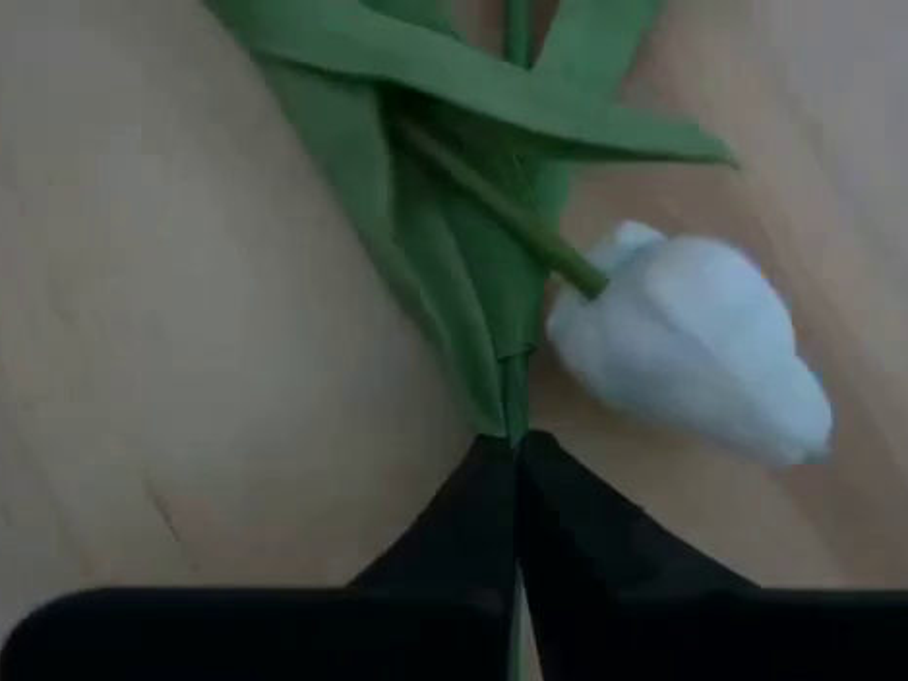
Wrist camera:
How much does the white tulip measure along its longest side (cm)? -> approx. 4.2 cm
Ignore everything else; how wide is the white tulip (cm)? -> approx. 2.9 cm
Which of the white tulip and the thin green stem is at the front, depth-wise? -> the white tulip
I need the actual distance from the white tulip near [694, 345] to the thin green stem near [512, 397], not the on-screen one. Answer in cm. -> approx. 3.4 cm
